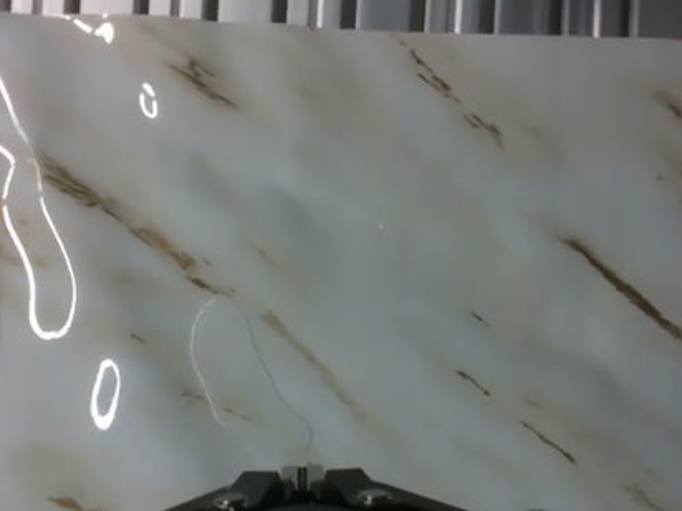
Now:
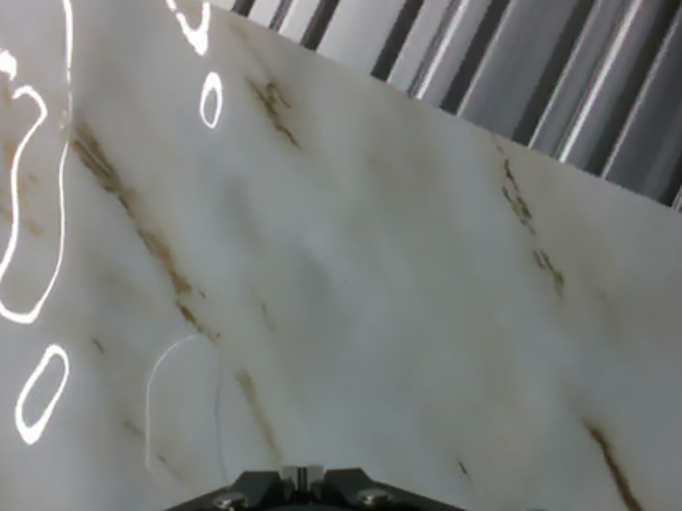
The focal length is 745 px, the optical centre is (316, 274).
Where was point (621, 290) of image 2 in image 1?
[548, 119]
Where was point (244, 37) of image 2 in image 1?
[152, 31]
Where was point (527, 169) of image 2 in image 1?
[431, 50]
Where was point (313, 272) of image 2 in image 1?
[290, 205]
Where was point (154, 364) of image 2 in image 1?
[189, 335]
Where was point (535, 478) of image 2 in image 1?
[539, 301]
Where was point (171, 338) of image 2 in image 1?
[194, 308]
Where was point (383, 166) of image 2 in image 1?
[313, 94]
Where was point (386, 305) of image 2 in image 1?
[362, 208]
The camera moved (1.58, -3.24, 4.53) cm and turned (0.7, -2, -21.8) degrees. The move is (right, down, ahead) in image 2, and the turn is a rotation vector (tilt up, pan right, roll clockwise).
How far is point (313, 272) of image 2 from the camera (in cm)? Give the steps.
In image 1: (290, 205)
Lens distortion: small
With the camera's turn undone = (290, 205) rotated by (-0.7, 2, 21.8) degrees = (341, 214)
Disparity in y = 214 - 272 = -58 px
Pixels from centre = 214 - 274 = -60 px
Depth = (focal length * move down - pixels from centre * move ahead) / disparity = (745 * (-3.24) - (-60) * 4.53) / (-58) = (-2413.8 - (-271.8)) / (-58) = -2142 / (-58) = 36.9 cm
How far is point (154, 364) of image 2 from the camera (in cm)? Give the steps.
In image 1: (189, 335)
Lens distortion: small
With the camera's turn undone = (189, 335) rotated by (-0.7, 2, 21.8) degrees = (200, 297)
Disparity in y = 297 - 364 = -67 px
Pixels from centre = 297 - 274 = 23 px
Depth = (focal length * move down - pixels from centre * move ahead) / disparity = (745 * (-3.24) - 23 * 4.53) / (-67) = (-2413.8 - 104.19) / (-67) = -2517.99 / (-67) = 37.6 cm
